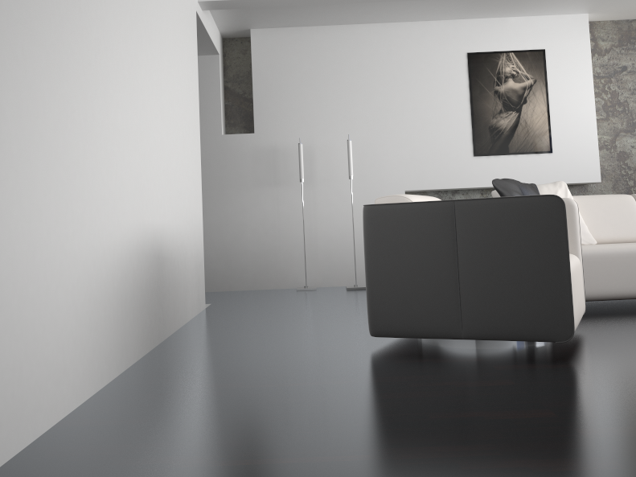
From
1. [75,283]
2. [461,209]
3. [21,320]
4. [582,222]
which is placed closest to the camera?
[21,320]

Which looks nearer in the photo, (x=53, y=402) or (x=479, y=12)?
(x=53, y=402)

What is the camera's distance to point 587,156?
6728 mm

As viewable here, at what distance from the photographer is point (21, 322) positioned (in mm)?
1957

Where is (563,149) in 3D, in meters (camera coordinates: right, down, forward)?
(2.33, -0.85, 6.73)

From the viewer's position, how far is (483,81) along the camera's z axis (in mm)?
6705

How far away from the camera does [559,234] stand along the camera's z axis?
2.98 metres

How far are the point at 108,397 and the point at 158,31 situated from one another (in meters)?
2.18

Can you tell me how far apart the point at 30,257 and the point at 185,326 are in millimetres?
2343

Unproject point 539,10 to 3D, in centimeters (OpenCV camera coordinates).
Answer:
(208, -214, 651)

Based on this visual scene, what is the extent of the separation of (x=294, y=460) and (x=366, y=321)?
2.48 m

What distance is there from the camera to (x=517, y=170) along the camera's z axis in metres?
6.73

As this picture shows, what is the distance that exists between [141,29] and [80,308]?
162cm

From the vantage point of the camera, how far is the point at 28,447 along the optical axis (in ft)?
6.49

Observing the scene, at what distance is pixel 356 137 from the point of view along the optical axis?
6.70 m

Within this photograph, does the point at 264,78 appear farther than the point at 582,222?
Yes

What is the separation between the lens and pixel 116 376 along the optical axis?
2888 mm

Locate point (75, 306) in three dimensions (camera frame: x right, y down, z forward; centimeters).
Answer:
(-82, 23, 240)

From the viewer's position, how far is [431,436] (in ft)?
6.38

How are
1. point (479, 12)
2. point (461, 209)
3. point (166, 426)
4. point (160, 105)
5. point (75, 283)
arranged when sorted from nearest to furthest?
point (166, 426)
point (75, 283)
point (461, 209)
point (160, 105)
point (479, 12)

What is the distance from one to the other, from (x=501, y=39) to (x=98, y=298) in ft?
17.2

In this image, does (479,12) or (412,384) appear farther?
(479,12)

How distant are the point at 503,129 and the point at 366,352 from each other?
4.12 meters
